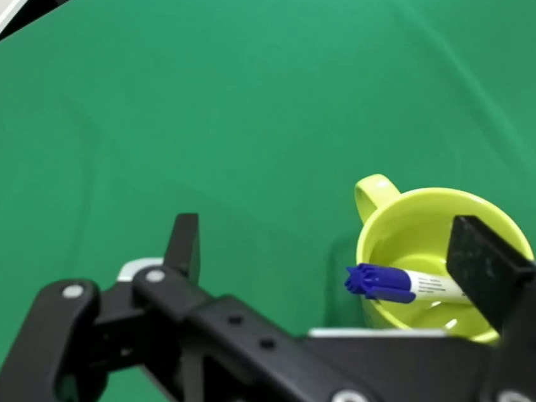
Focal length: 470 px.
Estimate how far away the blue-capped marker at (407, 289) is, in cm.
25.0
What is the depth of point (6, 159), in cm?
49.8
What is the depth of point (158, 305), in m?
0.105
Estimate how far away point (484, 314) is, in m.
0.137
